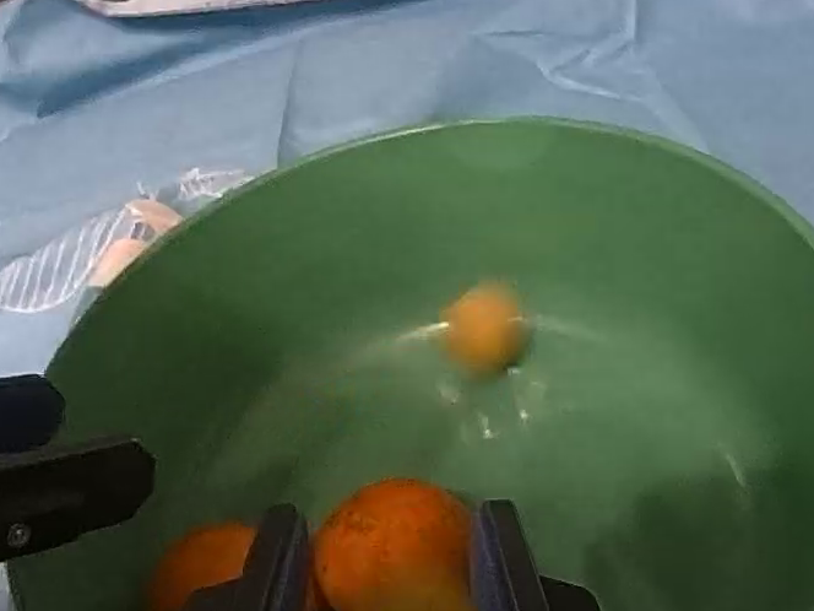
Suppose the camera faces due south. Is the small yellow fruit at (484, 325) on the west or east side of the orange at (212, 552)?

west

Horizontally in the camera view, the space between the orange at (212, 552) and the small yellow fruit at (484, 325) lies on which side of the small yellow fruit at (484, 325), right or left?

left

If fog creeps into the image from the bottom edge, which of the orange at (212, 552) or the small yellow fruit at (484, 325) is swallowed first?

the orange

